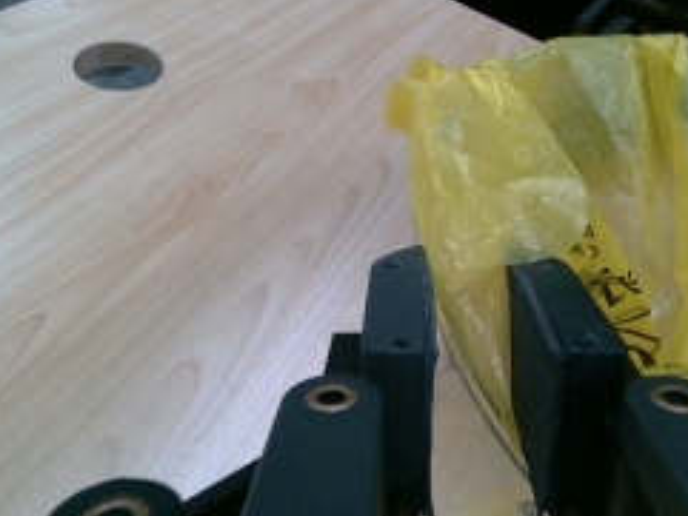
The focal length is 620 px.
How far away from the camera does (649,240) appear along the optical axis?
0.500ft

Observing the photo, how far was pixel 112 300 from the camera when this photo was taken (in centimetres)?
27.8

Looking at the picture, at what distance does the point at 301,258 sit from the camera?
30.8cm

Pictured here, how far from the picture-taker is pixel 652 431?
2.47 inches

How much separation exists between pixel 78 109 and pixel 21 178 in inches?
2.26

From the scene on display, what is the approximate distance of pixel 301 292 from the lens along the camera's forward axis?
29.5 cm

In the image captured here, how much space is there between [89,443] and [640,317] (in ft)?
0.65

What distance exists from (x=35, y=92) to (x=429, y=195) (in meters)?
0.31

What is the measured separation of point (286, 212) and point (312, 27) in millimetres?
184

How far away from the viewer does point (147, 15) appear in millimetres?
421

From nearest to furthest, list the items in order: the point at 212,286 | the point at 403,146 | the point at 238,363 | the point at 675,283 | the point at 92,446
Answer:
the point at 675,283 < the point at 92,446 < the point at 238,363 < the point at 212,286 < the point at 403,146

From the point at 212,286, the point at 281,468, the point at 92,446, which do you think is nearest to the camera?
the point at 281,468

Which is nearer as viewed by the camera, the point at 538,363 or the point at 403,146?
the point at 538,363

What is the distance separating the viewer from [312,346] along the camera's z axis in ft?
0.91

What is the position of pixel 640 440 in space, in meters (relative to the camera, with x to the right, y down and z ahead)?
(0.032, 0.020, 0.064)

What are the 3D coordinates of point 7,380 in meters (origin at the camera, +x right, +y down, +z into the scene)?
(-0.127, 0.047, 0.250)

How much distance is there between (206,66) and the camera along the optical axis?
39.5cm

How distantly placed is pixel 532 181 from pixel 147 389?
18.9 centimetres

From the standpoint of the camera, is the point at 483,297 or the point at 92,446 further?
the point at 92,446

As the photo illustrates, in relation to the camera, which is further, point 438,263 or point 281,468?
point 438,263

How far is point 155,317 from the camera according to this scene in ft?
0.90

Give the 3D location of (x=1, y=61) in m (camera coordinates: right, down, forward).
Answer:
(-0.191, -0.111, 0.371)

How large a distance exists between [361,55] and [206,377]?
26.3 centimetres
